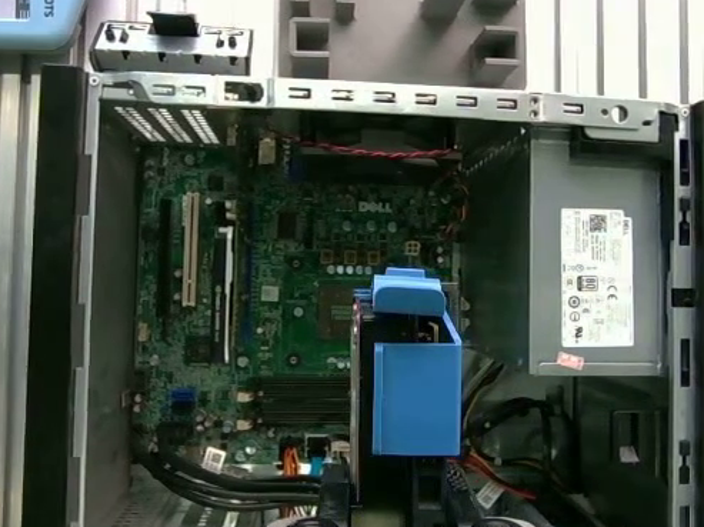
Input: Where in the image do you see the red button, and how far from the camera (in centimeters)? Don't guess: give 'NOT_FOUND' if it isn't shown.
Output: NOT_FOUND
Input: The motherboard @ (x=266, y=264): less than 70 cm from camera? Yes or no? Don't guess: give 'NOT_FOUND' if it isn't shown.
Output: yes
